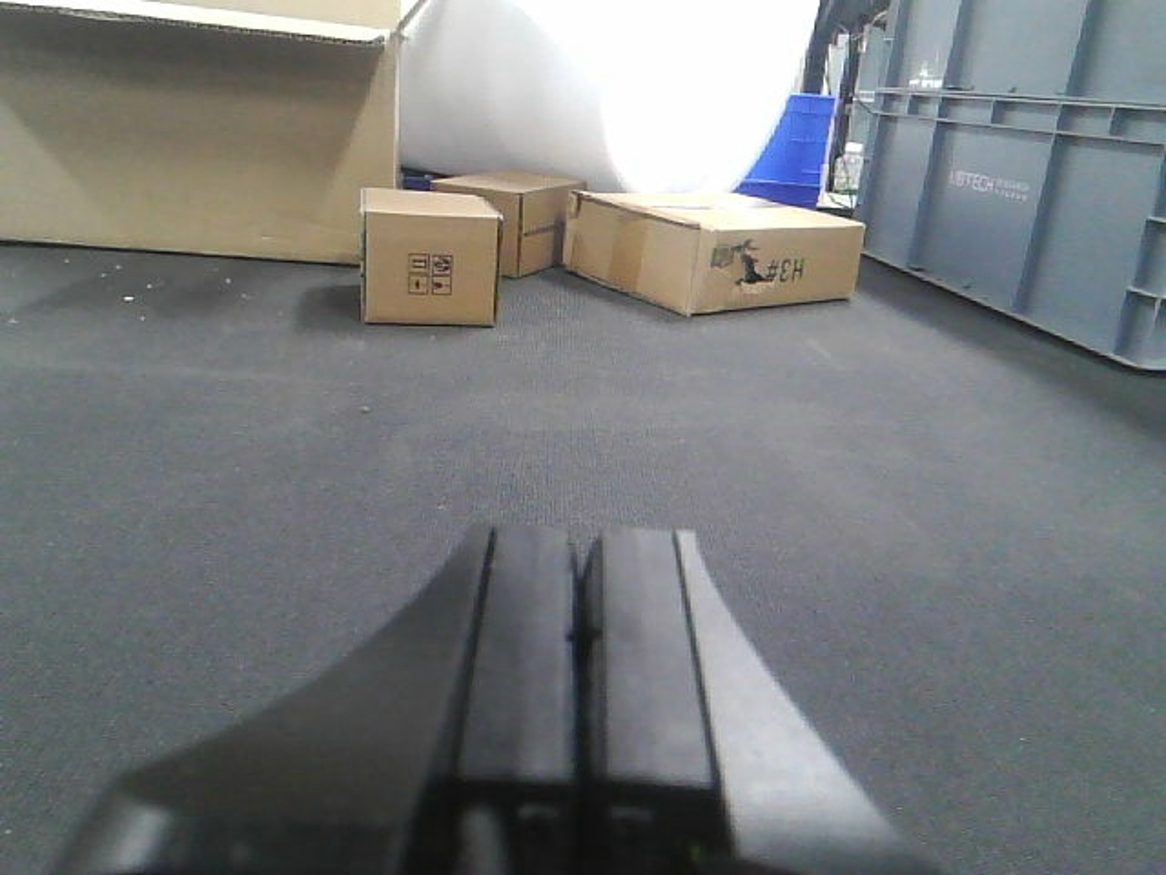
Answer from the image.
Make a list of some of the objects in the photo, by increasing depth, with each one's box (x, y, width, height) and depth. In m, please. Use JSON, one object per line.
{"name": "brown cardboard box", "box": [361, 190, 142, 136], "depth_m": 0.743}
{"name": "gray plastic crate", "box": [885, 0, 281, 104], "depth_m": 0.833}
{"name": "brown cardboard box", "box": [565, 193, 300, 122], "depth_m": 0.864}
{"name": "gray plastic crate", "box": [860, 0, 306, 370], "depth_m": 0.893}
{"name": "brown cardboard box", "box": [0, 0, 399, 264], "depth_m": 0.905}
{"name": "brown cardboard box", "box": [434, 171, 151, 106], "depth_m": 0.963}
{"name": "blue plastic crate", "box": [738, 95, 98, 111], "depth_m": 1.480}

